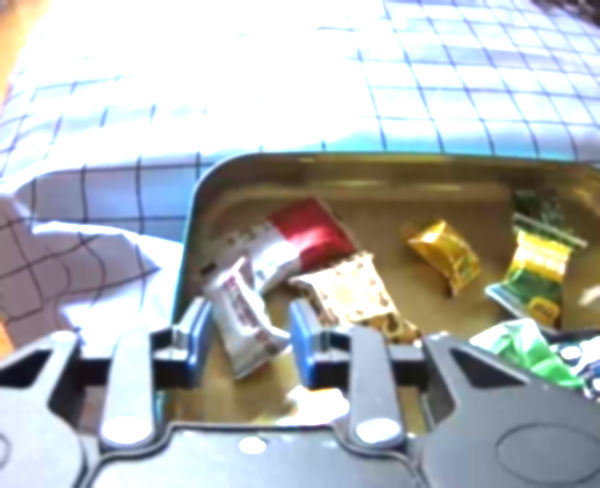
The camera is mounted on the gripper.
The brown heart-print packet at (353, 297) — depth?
about 8 in
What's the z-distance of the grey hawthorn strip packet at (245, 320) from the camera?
about 8 in
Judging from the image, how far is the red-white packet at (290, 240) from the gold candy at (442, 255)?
about 3 in
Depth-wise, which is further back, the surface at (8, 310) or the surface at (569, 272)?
the surface at (8, 310)
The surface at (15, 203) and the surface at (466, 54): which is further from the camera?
the surface at (466, 54)
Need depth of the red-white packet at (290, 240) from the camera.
about 9 in
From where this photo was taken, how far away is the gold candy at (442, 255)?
about 9 in
